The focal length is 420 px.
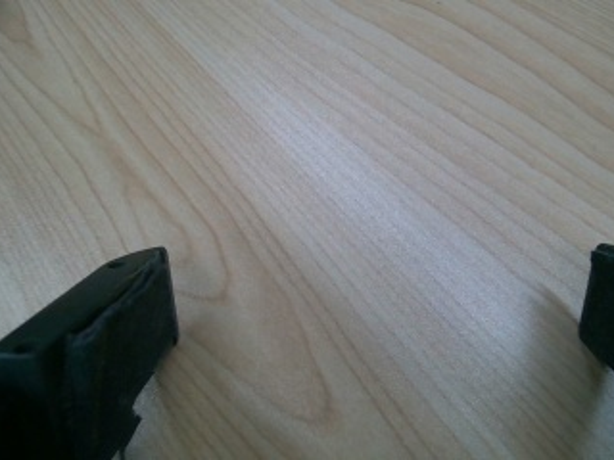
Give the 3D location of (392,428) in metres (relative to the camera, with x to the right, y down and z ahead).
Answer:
(0.018, 0.041, 0.085)

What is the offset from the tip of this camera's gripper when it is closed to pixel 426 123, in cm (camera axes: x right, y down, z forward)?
(1.8, -3.8, 0.9)

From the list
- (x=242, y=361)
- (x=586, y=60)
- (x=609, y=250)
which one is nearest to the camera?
(x=609, y=250)

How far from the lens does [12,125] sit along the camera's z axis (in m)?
0.13

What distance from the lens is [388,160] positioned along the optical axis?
0.379 feet

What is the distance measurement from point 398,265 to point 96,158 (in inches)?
3.53

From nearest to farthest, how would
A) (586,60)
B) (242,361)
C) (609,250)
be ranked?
1. (609,250)
2. (242,361)
3. (586,60)

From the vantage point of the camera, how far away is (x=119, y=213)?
0.11 meters

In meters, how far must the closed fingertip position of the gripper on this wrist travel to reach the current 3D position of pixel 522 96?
0.07

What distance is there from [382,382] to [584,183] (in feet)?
0.25

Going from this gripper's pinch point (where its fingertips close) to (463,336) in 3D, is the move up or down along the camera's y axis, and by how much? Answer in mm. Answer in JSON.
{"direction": "down", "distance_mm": 18}

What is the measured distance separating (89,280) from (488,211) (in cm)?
9.1

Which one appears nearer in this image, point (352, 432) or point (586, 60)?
point (352, 432)

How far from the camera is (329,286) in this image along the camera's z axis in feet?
0.33

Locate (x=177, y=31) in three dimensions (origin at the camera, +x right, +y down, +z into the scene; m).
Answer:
(-0.044, -0.068, 0.146)

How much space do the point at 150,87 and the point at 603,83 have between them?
0.468ft

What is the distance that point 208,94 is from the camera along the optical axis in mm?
131

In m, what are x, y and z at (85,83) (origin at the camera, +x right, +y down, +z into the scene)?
(-0.070, -0.047, 0.137)

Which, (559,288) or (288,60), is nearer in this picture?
(559,288)

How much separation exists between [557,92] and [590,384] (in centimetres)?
8.7

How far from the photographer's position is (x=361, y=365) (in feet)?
0.30

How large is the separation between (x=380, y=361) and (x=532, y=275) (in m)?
0.04

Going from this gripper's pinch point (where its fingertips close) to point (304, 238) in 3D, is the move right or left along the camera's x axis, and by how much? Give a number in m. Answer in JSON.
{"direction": "left", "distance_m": 0.018}

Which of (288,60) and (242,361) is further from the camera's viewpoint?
(288,60)

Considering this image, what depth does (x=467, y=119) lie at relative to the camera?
12.0 cm

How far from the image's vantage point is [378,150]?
117mm

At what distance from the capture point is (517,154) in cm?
11.4
